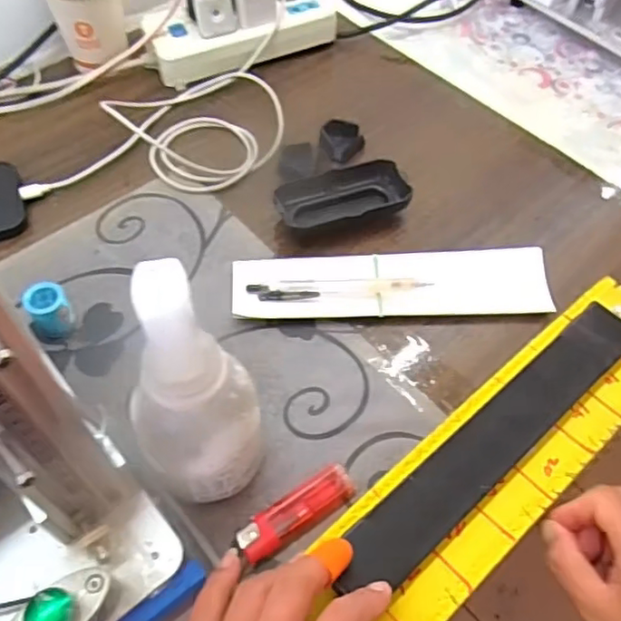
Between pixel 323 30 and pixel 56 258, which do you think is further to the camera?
pixel 323 30

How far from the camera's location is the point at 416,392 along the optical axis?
1.380ft

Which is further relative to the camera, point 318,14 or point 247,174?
point 318,14

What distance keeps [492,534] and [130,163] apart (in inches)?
16.63

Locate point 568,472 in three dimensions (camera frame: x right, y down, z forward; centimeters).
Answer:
(16.4, 10.3, 37.7)

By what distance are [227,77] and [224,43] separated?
3.1cm

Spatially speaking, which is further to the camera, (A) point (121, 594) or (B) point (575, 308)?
(B) point (575, 308)

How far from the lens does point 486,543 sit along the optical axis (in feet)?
1.154

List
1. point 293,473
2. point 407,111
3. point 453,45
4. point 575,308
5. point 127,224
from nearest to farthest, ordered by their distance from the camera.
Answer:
point 293,473
point 575,308
point 127,224
point 407,111
point 453,45

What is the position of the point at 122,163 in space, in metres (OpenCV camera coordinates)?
(-0.167, -0.130, 0.549)

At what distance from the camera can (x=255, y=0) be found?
0.595m

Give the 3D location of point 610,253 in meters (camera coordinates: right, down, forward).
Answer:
(0.249, -0.047, 0.499)

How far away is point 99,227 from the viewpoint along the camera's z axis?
50.5 cm

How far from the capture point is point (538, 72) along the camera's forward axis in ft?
2.101

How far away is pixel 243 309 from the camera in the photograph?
45.3 cm

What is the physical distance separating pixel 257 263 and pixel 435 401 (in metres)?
0.175

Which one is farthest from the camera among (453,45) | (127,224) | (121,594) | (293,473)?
(453,45)

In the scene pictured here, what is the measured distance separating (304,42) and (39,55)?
10.32 inches

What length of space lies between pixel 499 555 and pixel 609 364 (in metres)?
0.159

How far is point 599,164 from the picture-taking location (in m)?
0.560

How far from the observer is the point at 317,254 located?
19.28 inches

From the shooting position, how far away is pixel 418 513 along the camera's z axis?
1.171 ft

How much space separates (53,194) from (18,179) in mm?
31
